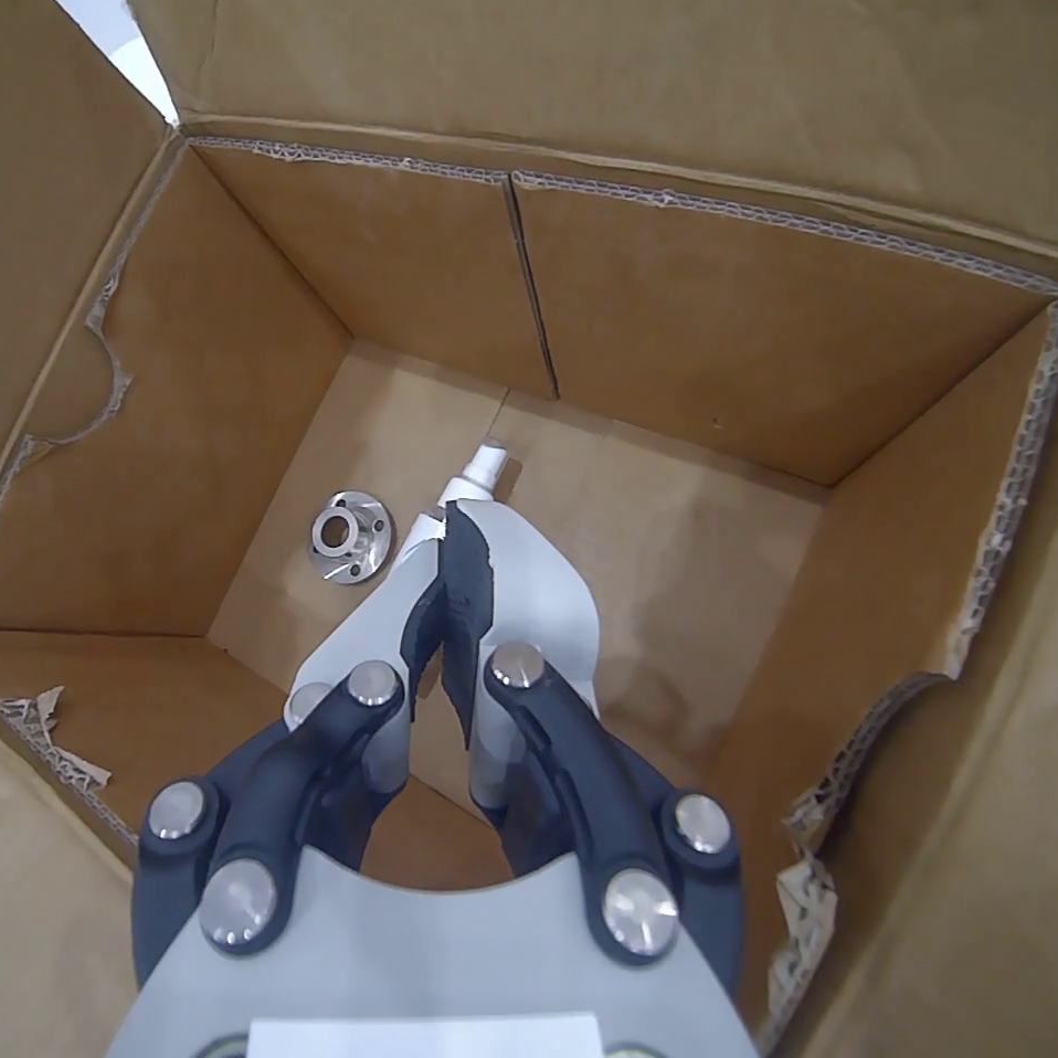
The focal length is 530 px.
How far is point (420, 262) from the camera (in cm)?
21.6
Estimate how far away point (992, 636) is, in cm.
9.9
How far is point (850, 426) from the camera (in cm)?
18.7
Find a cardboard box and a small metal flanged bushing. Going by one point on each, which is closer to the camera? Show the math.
Cardboard box: at (783, 326), depth ≈ 15.7 cm
Small metal flanged bushing: at (351, 537), depth ≈ 29.2 cm
Depths: 15.7 < 29.2
Answer: cardboard box
